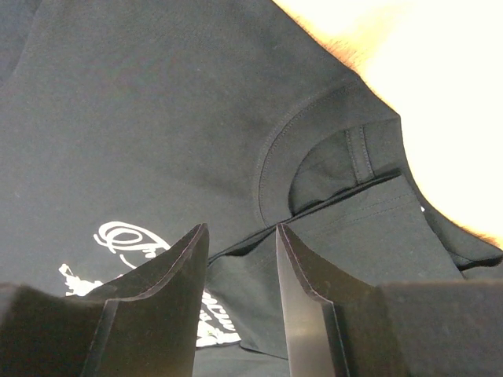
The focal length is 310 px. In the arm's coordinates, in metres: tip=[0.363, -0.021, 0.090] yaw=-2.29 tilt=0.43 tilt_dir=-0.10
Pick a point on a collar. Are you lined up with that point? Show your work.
Collar: at (314, 133)
Spot straight below the gripper: (272, 166)
Error right in the picture: about 0.026 m
Error up in the picture: about 0.025 m
Picture right, in the arm's axes = (cos(yaw), sin(yaw)) = (cos(-2.29), sin(-2.29)) = (-0.659, -0.752)
Picture up, in the arm's axes = (-sin(yaw), cos(yaw)) = (0.752, -0.659)
Move = error right * picture right + error up * picture up = 0.026 * (-0.659, -0.752) + 0.025 * (0.752, -0.659) = (0.002, -0.036) m
New position = tip + move = (0.363, -0.021) + (0.002, -0.036) = (0.365, -0.057) m
Distance to move = sqrt(0.002^2 + (-0.036)^2) = 0.036 m
Lined up (within 0.02 m)? 0.036 >= 0.02, so no
